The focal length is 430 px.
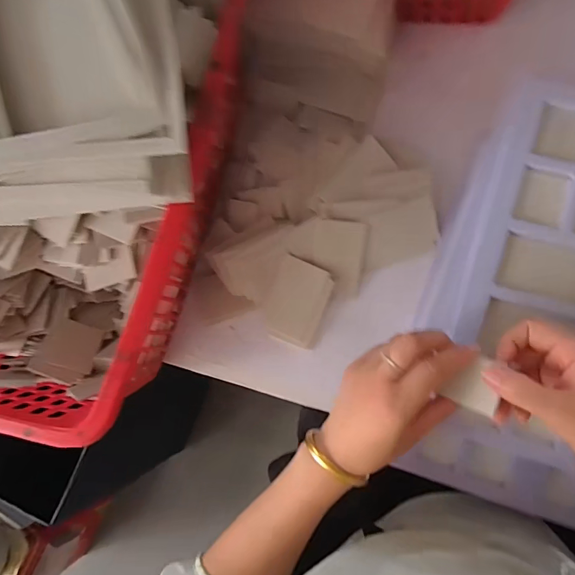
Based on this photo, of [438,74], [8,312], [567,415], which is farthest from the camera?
[438,74]

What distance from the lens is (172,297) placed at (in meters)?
0.469

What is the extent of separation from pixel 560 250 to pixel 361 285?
201mm

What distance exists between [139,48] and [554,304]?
15.91 inches

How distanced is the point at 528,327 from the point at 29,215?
440mm

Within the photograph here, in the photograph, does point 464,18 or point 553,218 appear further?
point 464,18

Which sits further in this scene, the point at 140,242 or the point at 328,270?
the point at 328,270

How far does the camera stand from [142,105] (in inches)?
12.70

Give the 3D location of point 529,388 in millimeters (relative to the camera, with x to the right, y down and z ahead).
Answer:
(170, 71, 291)

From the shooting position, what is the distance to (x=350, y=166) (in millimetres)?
475

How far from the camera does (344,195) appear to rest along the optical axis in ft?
1.547

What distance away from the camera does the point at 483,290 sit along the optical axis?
0.399 metres

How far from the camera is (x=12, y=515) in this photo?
3.078 feet

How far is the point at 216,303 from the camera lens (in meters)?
0.517

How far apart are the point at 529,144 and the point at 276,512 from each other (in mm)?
407

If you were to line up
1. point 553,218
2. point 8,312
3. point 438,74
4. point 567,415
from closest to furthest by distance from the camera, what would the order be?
point 567,415 → point 553,218 → point 8,312 → point 438,74

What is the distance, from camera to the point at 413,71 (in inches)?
20.88

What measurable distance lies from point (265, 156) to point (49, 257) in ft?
0.849

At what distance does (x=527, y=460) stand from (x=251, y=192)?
40.8 centimetres

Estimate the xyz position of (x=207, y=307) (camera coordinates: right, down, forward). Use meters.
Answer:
(-0.094, 0.026, 0.519)

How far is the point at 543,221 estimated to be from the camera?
398 millimetres

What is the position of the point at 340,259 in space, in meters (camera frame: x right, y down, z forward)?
(0.060, -0.030, 0.482)

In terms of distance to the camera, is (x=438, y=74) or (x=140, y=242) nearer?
(x=140, y=242)
